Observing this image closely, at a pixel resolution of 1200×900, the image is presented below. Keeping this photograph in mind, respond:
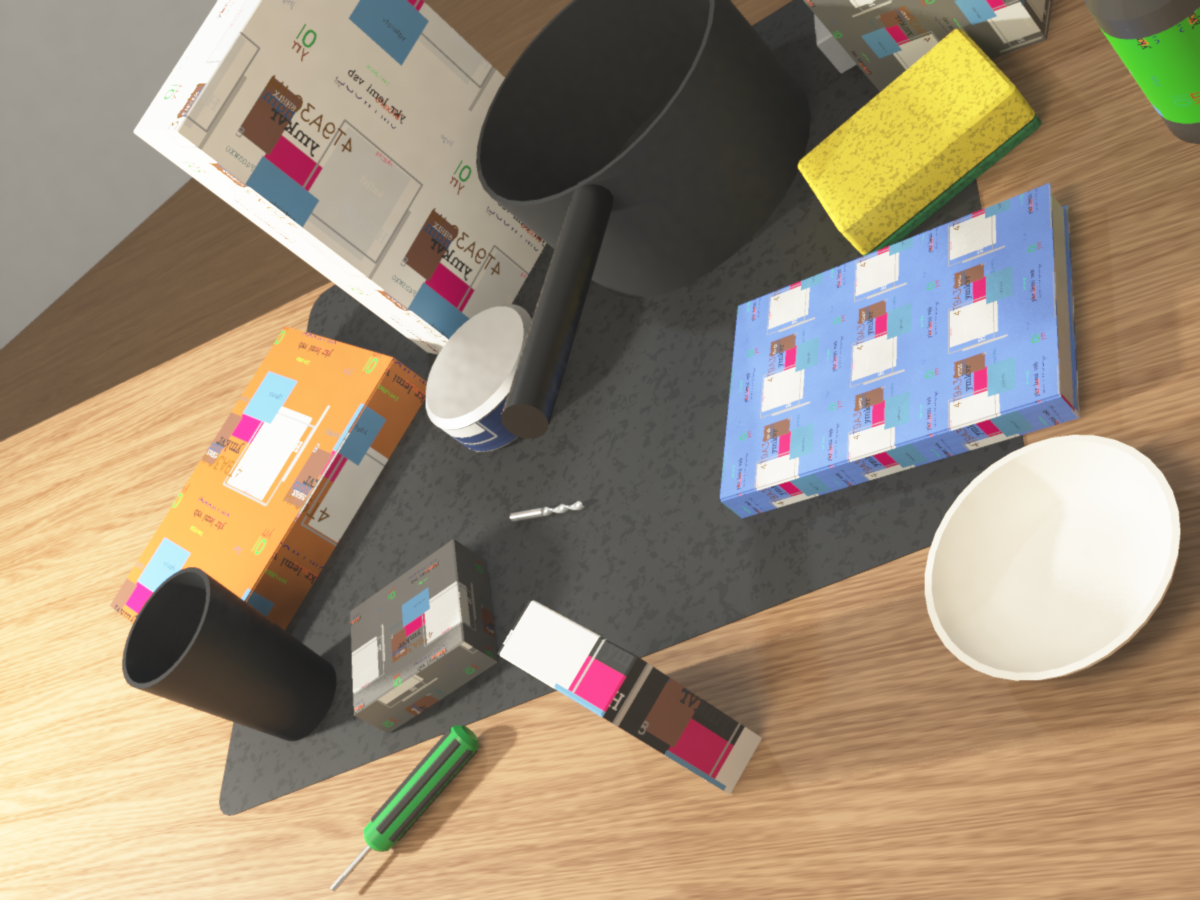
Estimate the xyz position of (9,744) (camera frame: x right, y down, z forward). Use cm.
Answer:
(-42.4, 21.2, 112.4)

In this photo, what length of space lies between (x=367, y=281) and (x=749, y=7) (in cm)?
167.8

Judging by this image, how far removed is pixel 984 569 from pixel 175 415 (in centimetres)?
76.4

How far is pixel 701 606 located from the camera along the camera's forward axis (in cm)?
73.9

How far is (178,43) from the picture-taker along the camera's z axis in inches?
133.96

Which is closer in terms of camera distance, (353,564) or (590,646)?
(590,646)

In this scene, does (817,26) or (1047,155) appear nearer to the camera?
(1047,155)

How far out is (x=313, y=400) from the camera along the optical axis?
1012 millimetres

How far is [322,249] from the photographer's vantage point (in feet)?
2.969

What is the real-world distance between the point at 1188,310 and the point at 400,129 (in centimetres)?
46.6

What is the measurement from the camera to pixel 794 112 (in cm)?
86.0

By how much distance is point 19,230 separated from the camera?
3672mm

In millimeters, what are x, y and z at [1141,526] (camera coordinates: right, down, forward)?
(207, 29, 598)

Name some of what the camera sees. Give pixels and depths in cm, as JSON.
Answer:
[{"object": "book", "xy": [283, 475], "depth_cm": 98.8}, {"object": "cup", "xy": [226, 659], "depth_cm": 83.7}]

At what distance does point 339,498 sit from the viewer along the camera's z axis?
3.176 ft

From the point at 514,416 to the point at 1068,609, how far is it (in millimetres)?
253

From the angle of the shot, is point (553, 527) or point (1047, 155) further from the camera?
point (553, 527)

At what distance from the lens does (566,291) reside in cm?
75.2
